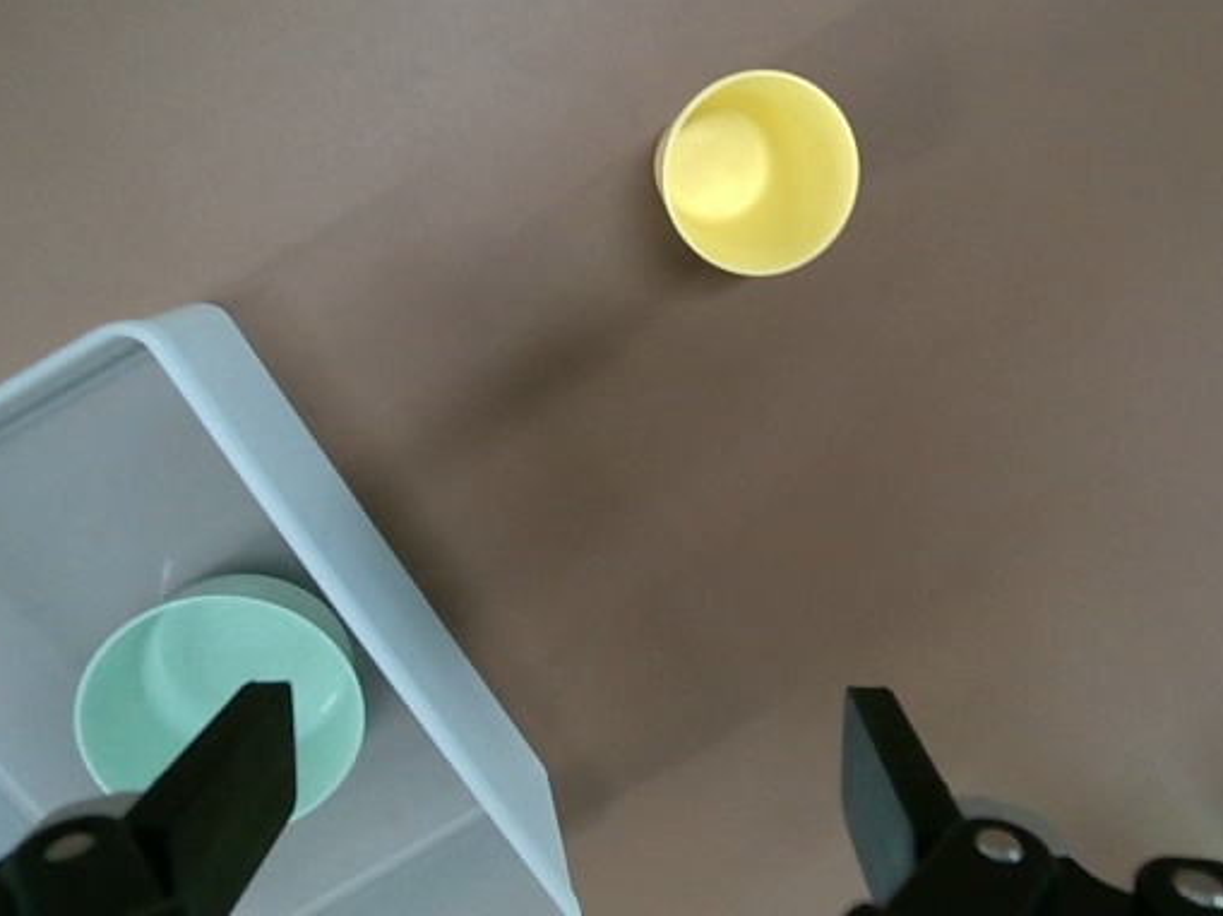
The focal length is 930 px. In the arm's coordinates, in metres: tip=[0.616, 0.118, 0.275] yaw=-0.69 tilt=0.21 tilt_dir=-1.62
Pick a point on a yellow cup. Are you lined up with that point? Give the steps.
Yellow cup: pixel (760, 157)
Spot straight below the gripper: (531, 329)
Error right in the picture ≈ 0.109 m
Error up in the picture ≈ 0.077 m
Picture right, in the arm's axes = (cos(yaw), sin(yaw)) = (cos(-0.69), sin(-0.69)) = (0.771, -0.637)
Picture up, in the arm's axes = (-sin(yaw), cos(yaw)) = (0.637, 0.771)
Move = error right × picture right + error up × picture up = 0.109 × (0.771, -0.637) + 0.077 × (0.637, 0.771) = (0.133, -0.010) m
New position = tip + move = (0.616, 0.118) + (0.133, -0.010) = (0.749, 0.108) m
Distance to move = √(0.133² + (-0.010)²) = 0.133 m
Lined up (within 0.02 m)? 0.133 ≥ 0.02, so no
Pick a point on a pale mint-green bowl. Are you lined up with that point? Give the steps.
Pale mint-green bowl: pixel (174, 664)
Spot straight below the gripper: (531, 329)
Error right in the picture ≈ -0.181 m
Error up in the picture ≈ -0.155 m
Picture right, in the arm's axes = (cos(yaw), sin(yaw)) = (cos(-0.69), sin(-0.69)) = (0.771, -0.637)
Picture up, in the arm's axes = (-sin(yaw), cos(yaw)) = (0.637, 0.771)
Move = error right × picture right + error up × picture up = -0.181 × (0.771, -0.637) + (-0.155) × (0.637, 0.771) = (-0.238, -0.004) m
New position = tip + move = (0.616, 0.118) + (-0.238, -0.004) = (0.378, 0.114) m
Distance to move = √((-0.238)² + (-0.004)²) = 0.238 m
Lined up (within 0.02 m)? 0.238 ≥ 0.02, so no
